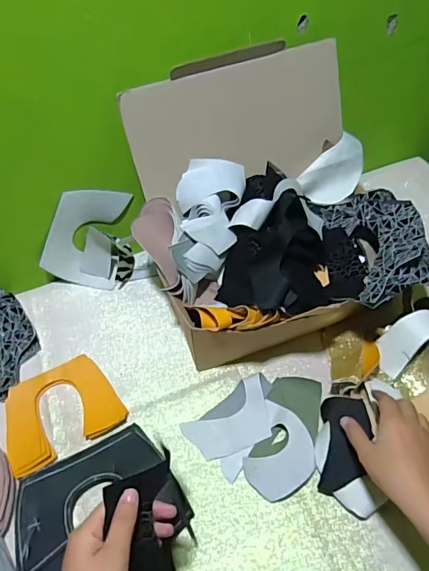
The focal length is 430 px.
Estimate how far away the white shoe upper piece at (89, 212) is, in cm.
67.9
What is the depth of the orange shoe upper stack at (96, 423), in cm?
58.3
